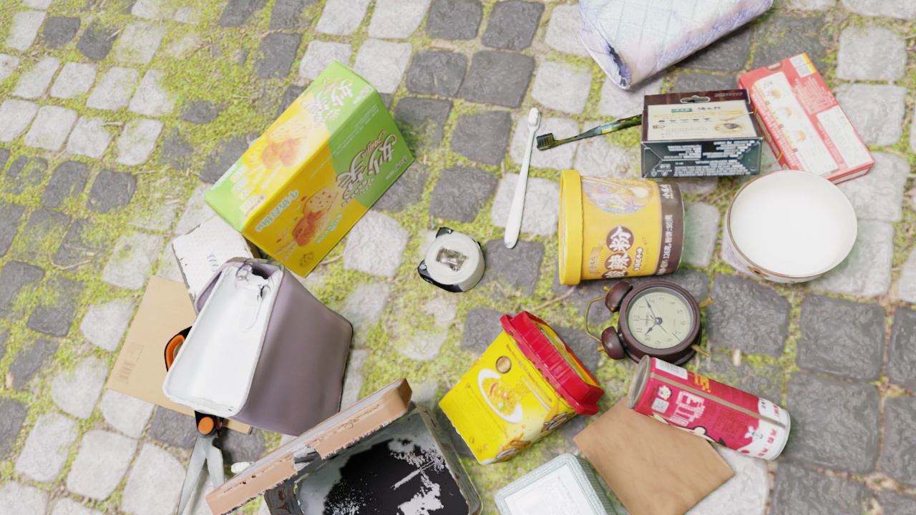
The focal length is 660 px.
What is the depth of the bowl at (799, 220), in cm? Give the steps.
Edge pixels: (724, 224), (857, 224)
Physical size ≈ 13.1 cm
Size in pixels = 857 − 724 = 133 px
Depth = focal length × physical size ÷ size in pixels = 660 × 13.1 ÷ 133 = 65.0 cm
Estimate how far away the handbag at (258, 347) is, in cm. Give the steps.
Edge pixels: (179, 349), (340, 409)
Physical size ≈ 17.3 cm
Size in pixels = √((340 − 179)² + (409 − 349)²) = 172 px
Depth = focal length × physical size ÷ size in pixels = 660 × 17.3 ÷ 172 = 66.4 cm
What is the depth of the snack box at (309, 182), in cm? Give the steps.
Edge pixels: (380, 95), (246, 239)
Physical size ≈ 22.4 cm
Size in pixels = √((380 − 246)² + (239 − 95)²) = 197 px
Depth = focal length × physical size ÷ size in pixels = 660 × 22.4 ÷ 197 = 75.0 cm
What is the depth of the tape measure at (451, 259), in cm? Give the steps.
Edge pixels: (428, 249), (482, 276)
Physical size ≈ 6.9 cm
Size in pixels = √((482 − 428)² + (276 − 249)²) = 60 px
Depth = focal length × physical size ÷ size in pixels = 660 × 6.9 ÷ 60 = 75.9 cm
